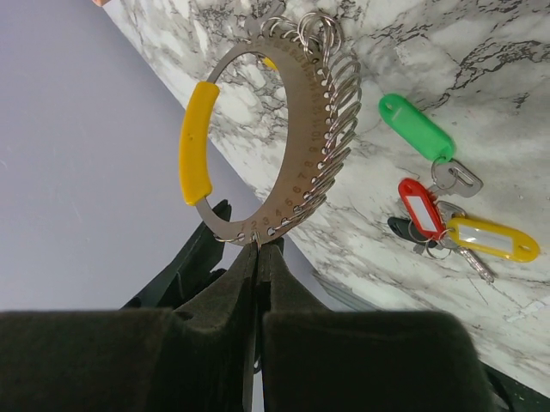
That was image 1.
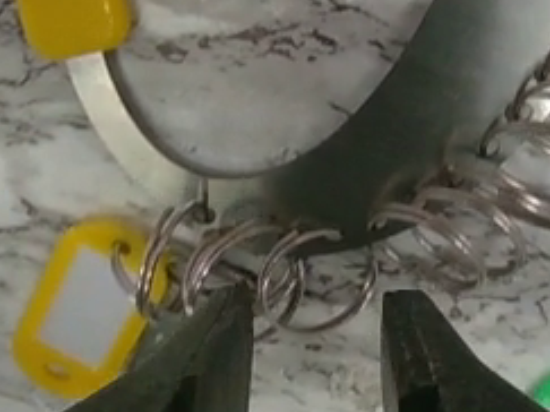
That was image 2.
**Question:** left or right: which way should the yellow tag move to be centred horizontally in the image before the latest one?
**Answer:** left

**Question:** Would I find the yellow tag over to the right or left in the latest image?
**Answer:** left

